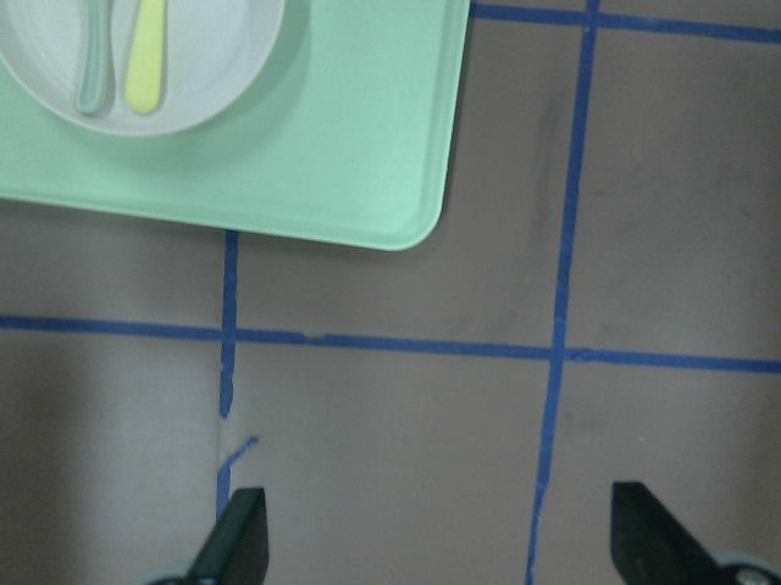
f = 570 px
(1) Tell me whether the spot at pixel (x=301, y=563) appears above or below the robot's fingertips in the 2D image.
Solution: below
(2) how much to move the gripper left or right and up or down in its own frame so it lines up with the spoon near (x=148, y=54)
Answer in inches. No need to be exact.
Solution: left: 7 in; up: 8 in
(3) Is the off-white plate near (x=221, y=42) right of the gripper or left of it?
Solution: left
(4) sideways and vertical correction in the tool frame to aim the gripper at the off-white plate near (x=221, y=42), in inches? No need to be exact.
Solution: left: 5 in; up: 8 in
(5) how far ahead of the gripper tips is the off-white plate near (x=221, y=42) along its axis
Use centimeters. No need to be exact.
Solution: 25 cm
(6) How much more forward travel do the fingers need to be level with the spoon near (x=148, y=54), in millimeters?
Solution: 244 mm
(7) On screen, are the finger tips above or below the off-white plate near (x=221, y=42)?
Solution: below
